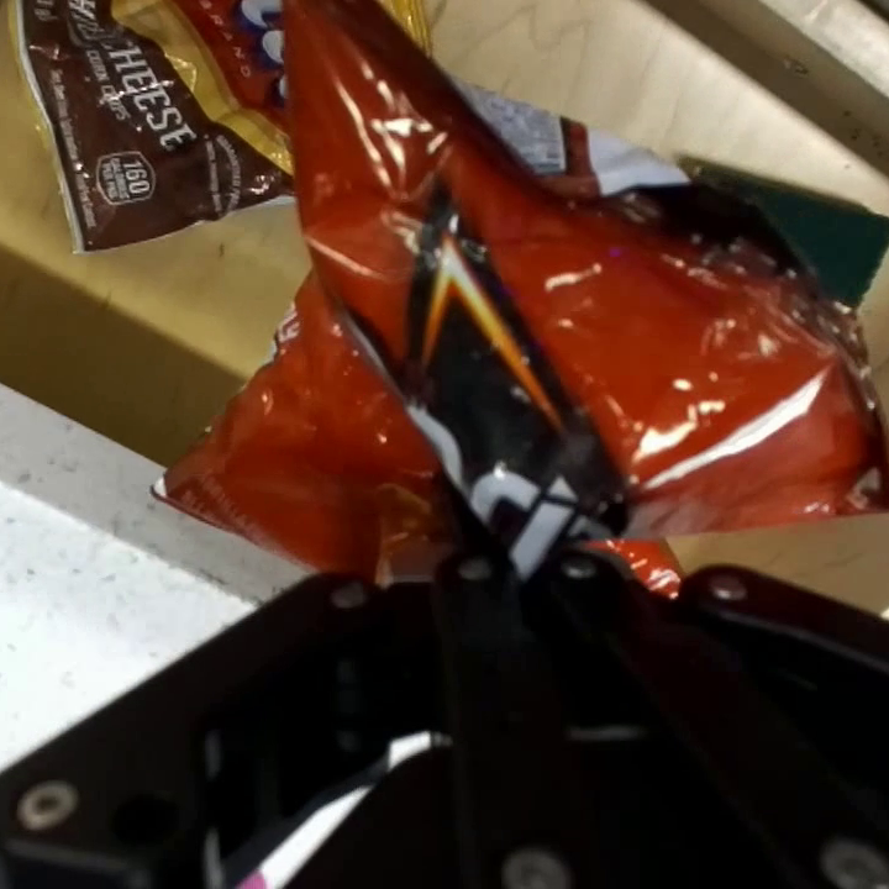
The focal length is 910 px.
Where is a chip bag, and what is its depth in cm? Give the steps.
Location: (569, 366)
Edges: (312, 275), (885, 429)
Apparent size = √((885 − 312)² + (429 − 275)²) = 593 px
Actual size ≈ 8.7 cm
Depth = focal length × actual size ÷ apparent size = 910 × 8.7 ÷ 593 = 13.4 cm
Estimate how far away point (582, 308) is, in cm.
12.6
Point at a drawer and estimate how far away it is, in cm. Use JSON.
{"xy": [778, 88], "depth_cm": 29.4}
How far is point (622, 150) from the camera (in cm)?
14.2
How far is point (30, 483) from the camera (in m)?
0.214
